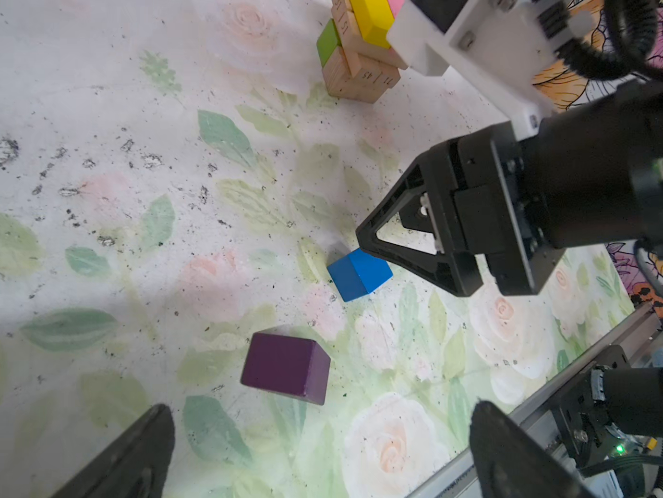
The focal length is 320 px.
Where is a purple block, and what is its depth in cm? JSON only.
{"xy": [286, 366], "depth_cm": 18.8}
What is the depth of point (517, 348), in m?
0.34
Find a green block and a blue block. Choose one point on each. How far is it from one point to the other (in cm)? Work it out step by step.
Green block: pixel (328, 40), depth ≈ 31.4 cm
Blue block: pixel (359, 272), depth ≈ 22.7 cm
Difference in the image plane ≈ 20.2 cm
Depth difference = 31.4 - 22.7 = 8.7 cm
Total distance = √(difference in the image plane² + depth difference²) = √(20.2² + 8.7²) = 22.0 cm
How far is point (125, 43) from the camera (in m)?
0.23
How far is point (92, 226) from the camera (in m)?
0.18
